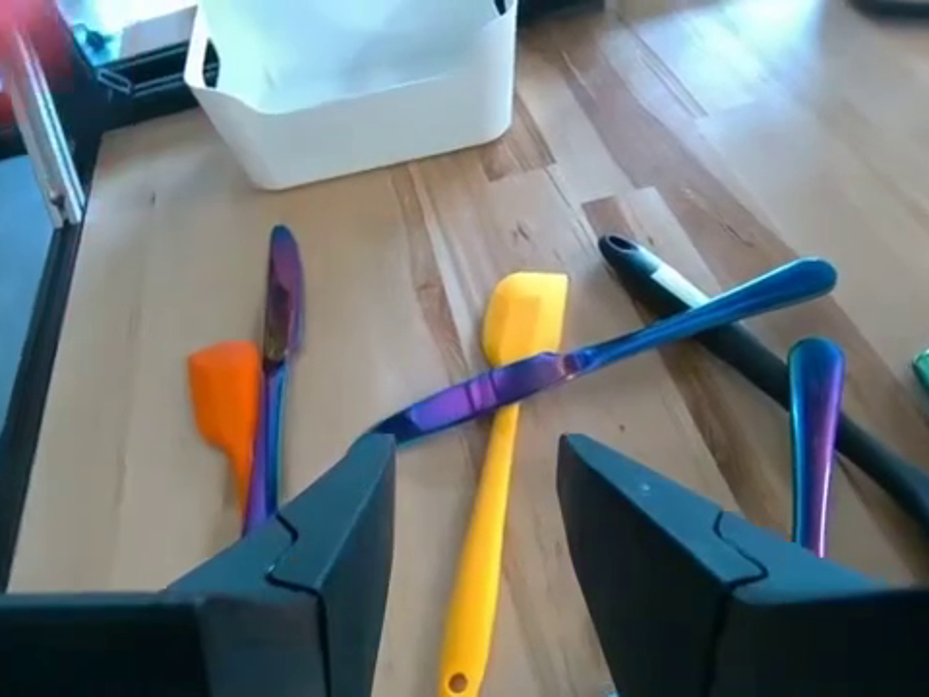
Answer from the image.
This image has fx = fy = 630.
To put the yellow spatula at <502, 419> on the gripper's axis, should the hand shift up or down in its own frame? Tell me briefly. You'd move down.
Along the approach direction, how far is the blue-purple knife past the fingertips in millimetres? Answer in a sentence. The axial distance from the jaws to the blue-purple knife is 166 millimetres.
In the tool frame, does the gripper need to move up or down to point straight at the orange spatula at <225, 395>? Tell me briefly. It's down.
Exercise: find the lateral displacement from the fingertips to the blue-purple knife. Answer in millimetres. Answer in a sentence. Compared with the fingertips, the blue-purple knife sits off to the side by 80 millimetres to the right.
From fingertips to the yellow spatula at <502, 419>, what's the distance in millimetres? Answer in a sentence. From the fingertips, the distance to the yellow spatula at <502, 419> comes to 173 millimetres.
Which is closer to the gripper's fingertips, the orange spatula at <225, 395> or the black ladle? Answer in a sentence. Between the black ladle and the orange spatula at <225, 395>, the end-of-arm tool is nearest to the black ladle.
